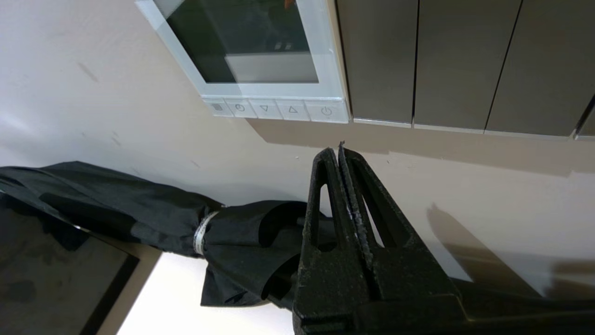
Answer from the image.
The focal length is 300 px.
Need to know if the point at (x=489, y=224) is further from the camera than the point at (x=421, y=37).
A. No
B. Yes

B

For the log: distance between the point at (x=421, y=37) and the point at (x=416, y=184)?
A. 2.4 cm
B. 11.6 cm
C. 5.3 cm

B

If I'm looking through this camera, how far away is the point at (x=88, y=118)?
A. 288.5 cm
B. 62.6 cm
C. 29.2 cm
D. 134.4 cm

C

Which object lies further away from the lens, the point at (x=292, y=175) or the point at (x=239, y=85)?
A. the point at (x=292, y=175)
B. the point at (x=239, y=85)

A

